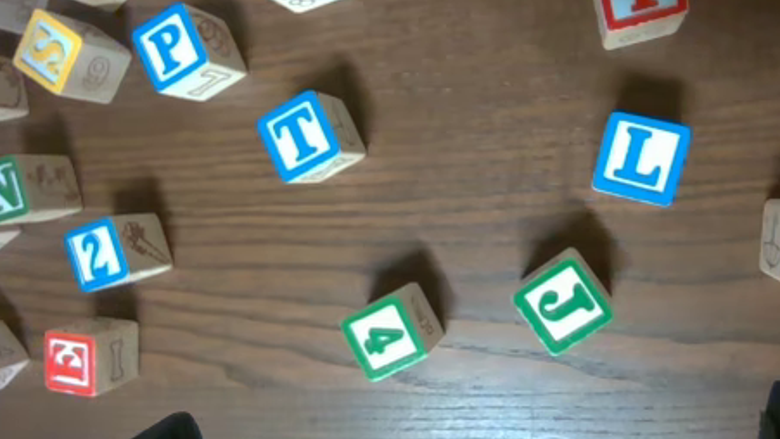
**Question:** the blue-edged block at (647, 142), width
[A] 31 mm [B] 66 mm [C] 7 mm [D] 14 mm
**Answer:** [A] 31 mm

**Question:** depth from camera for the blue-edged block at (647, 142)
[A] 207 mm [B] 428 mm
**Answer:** [A] 207 mm

